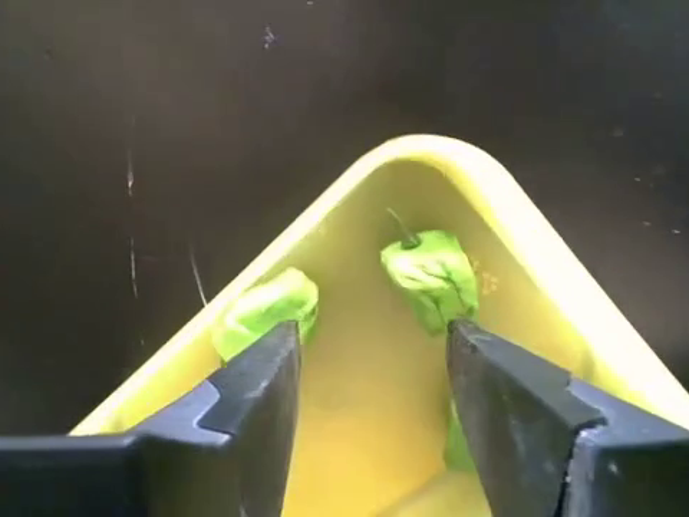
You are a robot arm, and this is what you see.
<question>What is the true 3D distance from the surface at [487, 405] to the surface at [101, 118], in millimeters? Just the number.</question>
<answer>148</answer>
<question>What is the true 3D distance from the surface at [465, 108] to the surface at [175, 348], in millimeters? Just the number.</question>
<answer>127</answer>
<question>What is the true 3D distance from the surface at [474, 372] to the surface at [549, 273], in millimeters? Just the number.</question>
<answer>45</answer>
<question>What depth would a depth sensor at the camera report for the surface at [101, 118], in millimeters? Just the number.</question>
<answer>155</answer>
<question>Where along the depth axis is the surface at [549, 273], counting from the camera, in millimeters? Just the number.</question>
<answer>120</answer>
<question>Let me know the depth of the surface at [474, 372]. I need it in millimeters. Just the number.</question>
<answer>89</answer>
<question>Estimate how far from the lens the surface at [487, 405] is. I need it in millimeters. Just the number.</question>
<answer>84</answer>
